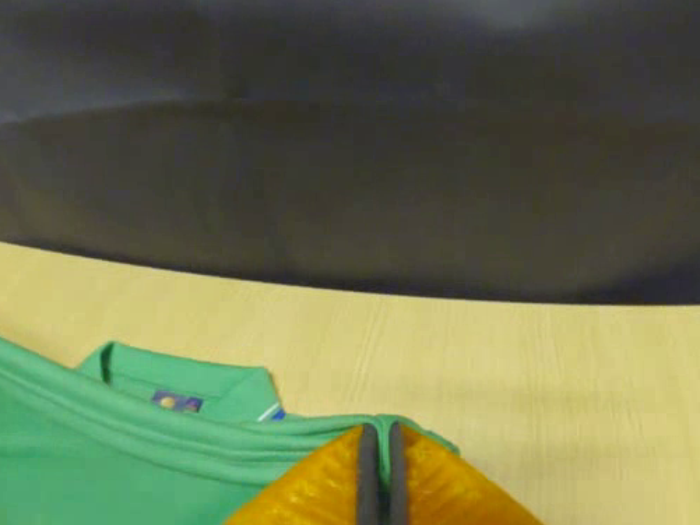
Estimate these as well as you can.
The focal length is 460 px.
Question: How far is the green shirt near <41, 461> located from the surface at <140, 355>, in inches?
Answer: 5.3

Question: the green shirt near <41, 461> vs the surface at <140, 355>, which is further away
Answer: surface at <140, 355>

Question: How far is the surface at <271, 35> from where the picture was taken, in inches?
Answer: 9.5

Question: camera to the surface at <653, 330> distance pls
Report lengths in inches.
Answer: 11.6

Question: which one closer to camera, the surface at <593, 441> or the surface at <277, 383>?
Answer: surface at <593, 441>

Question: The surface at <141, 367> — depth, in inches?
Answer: 12.6

